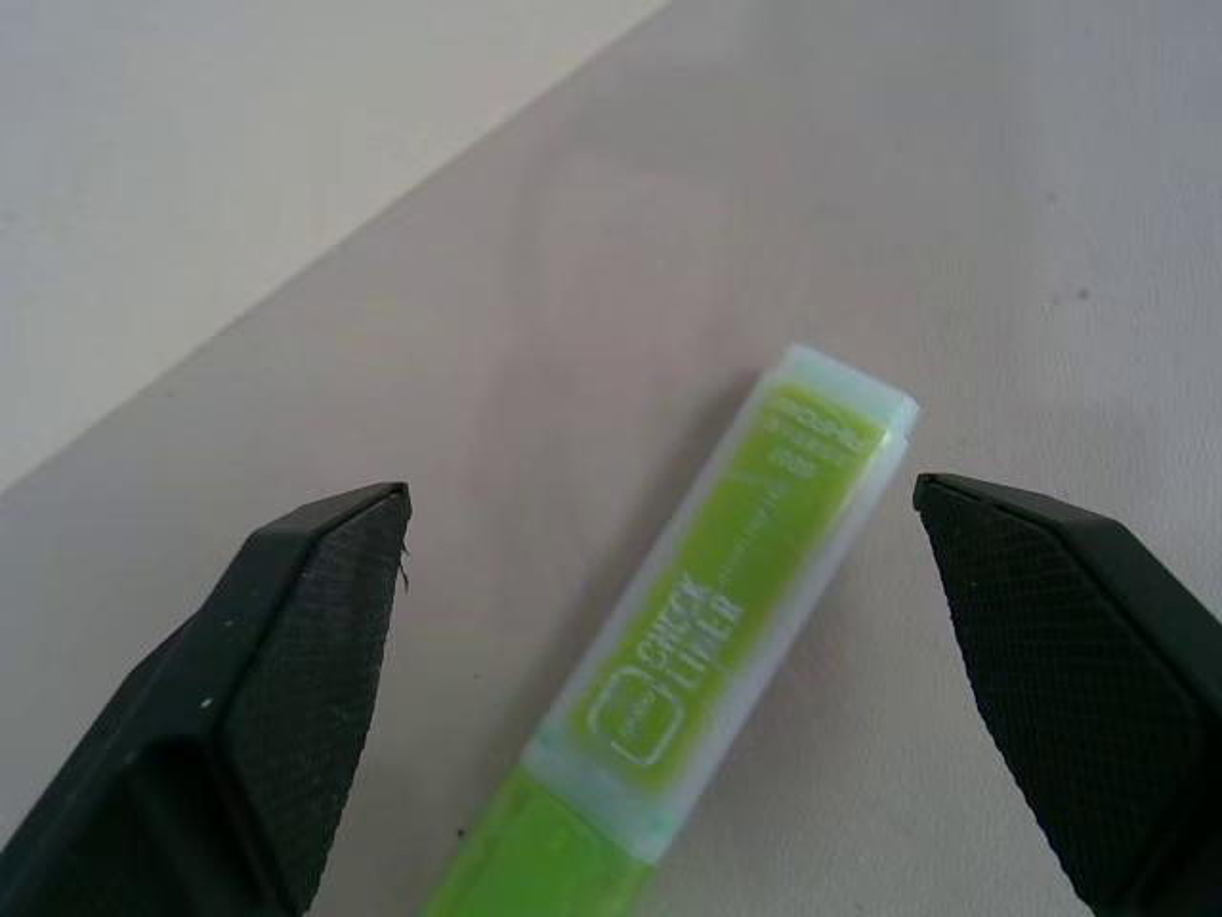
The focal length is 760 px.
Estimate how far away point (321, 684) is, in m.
0.072
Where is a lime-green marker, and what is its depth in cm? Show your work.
Pixel: (718, 669)
Opposite edges: (608, 619), (751, 711)
Size in the image = sqrt((751 - 608)^2 + (711 - 619)^2) = 170 px
True size: about 2.5 cm
Depth = focal length * true size / size in the image = 760 * 2.5 / 170 = 11.2 cm
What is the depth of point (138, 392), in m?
0.173
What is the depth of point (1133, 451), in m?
0.122
